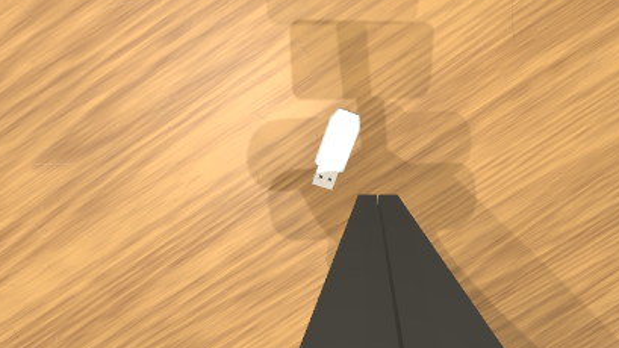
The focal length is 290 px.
Input: The USB stick: nearer than 3 cm to the end effector's fingertips?
(A) Yes
(B) No
Output: B
Input: From the wrist camera view, how far is the spot at pixel (129, 17) from the fingertips?
(A) 8.4 cm
(B) 5.0 cm
(C) 2.9 cm
(D) 14.2 cm
Output: D
Input: In this image, is the spot at pixel (15, 93) less than 42 cm from the tips of the fingers?
(A) No
(B) Yes
Output: B
